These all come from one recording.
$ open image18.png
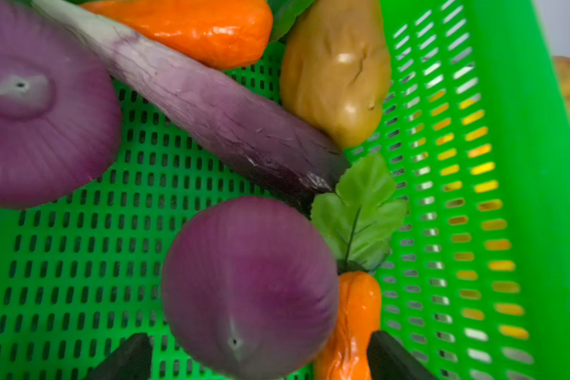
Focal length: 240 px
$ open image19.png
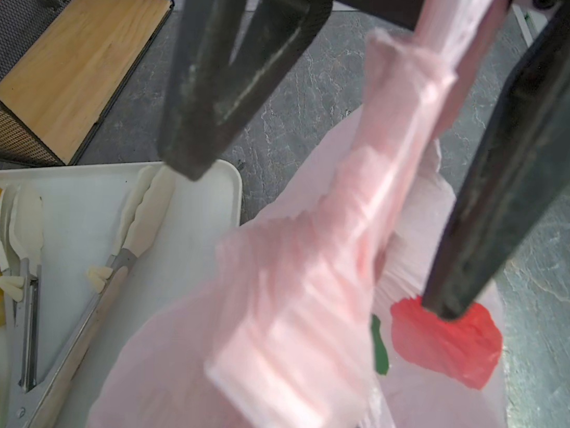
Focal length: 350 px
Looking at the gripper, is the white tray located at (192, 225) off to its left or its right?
left

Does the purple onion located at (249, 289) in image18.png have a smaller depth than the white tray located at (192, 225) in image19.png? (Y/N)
Y

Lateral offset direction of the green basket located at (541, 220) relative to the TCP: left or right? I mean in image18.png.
right

